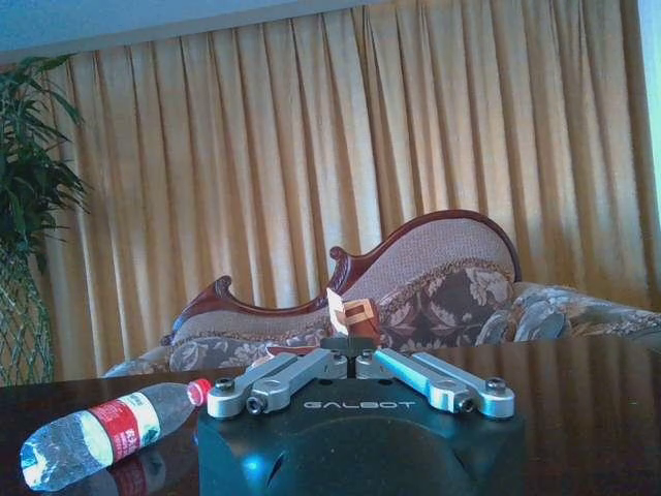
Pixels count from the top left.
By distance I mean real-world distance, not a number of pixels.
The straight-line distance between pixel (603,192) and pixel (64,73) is 3.35 m.
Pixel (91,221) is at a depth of 2.55 m.
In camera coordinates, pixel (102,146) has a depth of 2.52 m.
